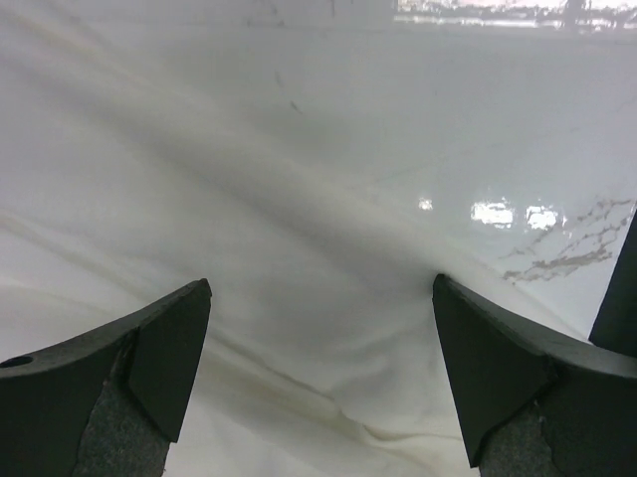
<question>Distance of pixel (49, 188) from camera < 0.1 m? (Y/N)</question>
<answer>N</answer>
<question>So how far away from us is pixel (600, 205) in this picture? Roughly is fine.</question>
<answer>Roughly 0.14 m from the viewpoint.</answer>
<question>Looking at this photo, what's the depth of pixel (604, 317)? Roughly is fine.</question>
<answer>Depth: 0.15 m.</answer>
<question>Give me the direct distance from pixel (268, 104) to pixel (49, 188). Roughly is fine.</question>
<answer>I get 0.10 m.</answer>
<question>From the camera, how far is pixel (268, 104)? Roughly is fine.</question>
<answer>Approximately 0.14 m.</answer>
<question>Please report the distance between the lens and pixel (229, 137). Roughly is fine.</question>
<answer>Maybe 0.14 m.</answer>
